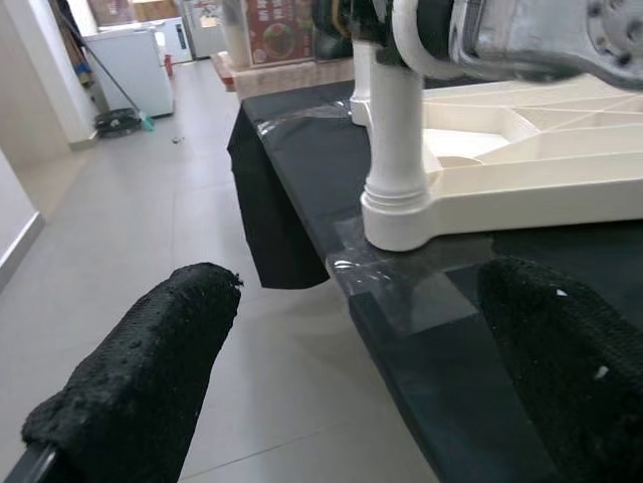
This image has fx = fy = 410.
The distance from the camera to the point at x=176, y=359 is 71 mm.
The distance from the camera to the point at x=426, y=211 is 287 mm.
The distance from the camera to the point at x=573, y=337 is 68 mm.
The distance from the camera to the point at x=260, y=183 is 831 mm.
